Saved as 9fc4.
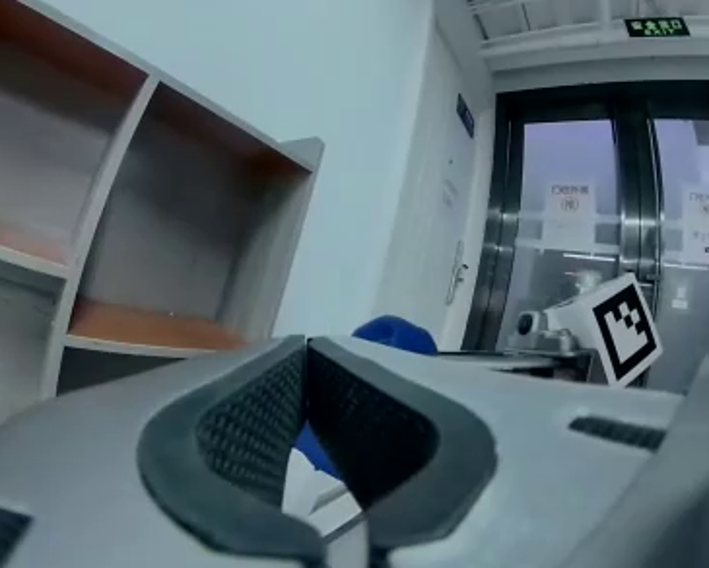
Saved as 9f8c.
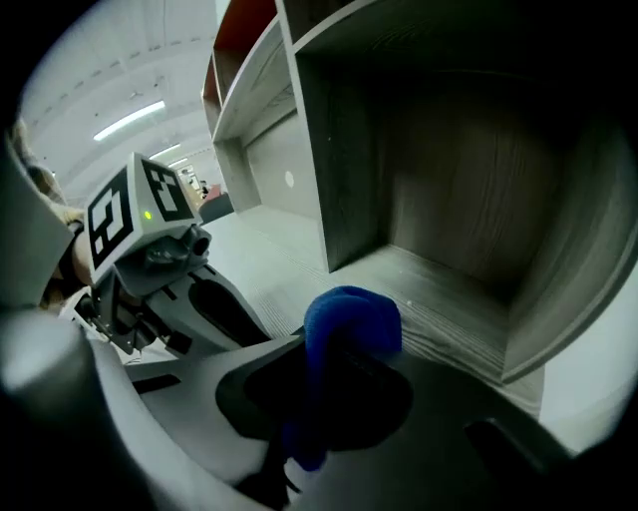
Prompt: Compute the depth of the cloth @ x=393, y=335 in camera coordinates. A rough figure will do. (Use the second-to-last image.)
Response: 22 cm

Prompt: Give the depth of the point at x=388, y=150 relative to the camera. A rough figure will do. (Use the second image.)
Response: 19 cm

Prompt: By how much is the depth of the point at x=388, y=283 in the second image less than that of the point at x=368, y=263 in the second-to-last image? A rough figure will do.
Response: 63 cm

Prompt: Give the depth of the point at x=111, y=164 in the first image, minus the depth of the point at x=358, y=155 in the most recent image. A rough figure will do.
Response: 3 cm

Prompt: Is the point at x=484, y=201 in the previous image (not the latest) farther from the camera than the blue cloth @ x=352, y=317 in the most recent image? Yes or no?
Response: yes

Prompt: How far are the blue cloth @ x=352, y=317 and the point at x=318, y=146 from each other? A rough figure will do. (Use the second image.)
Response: 16 cm

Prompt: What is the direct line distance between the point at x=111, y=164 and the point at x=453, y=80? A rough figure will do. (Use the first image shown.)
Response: 151 cm

